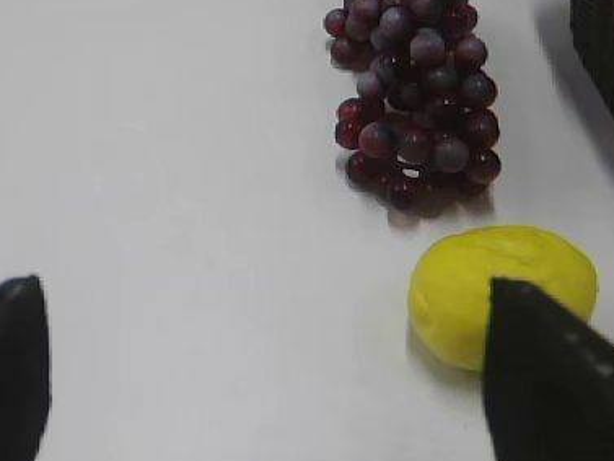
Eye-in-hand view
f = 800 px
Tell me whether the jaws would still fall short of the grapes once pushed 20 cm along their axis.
yep

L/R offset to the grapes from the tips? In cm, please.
About 8.7 cm to the right, I think.

